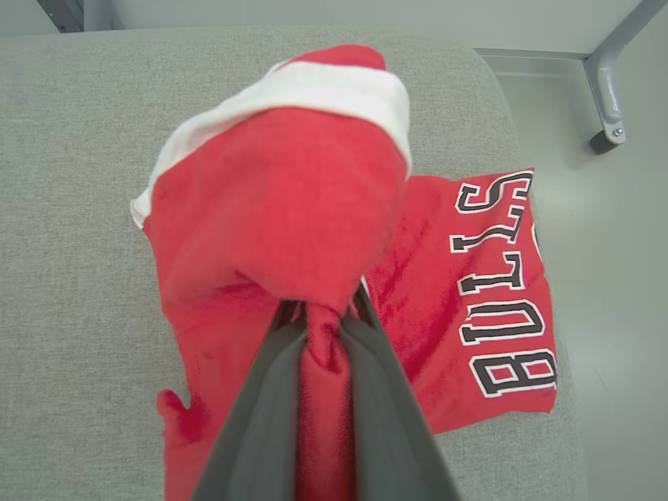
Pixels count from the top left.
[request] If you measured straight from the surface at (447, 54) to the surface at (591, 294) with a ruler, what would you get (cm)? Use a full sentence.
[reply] The vector from the surface at (447, 54) to the surface at (591, 294) has a length of 61 cm.
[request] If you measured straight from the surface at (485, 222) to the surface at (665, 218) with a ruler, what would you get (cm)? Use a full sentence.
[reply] The vector from the surface at (485, 222) to the surface at (665, 218) has a length of 81 cm.
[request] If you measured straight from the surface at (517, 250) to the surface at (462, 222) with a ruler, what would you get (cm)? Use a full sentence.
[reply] The vector from the surface at (517, 250) to the surface at (462, 222) has a length of 4 cm.
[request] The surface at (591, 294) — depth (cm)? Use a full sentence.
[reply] The range from the camera to the surface at (591, 294) is 70 cm.
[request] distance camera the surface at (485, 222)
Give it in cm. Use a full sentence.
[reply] Measured from the camera, the surface at (485, 222) is 25 cm away.
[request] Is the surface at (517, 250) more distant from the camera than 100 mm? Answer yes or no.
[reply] Yes.
